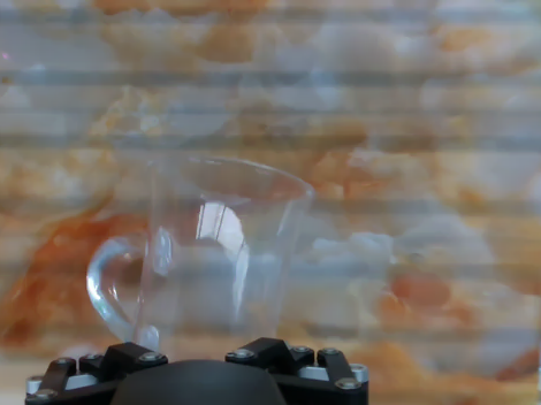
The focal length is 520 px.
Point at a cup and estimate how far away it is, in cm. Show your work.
Position in the image: (230, 205)
Edges: (126, 236), (285, 280)
Size in pixels = √((285 - 126)² + (280 - 236)²) = 165 px
True size ≈ 10.5 cm
Depth = focal length × true size / size in pixels = 520 × 10.5 / 165 = 33.1 cm
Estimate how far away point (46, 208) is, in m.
0.329
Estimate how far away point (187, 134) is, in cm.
32.9
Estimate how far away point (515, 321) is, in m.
0.329
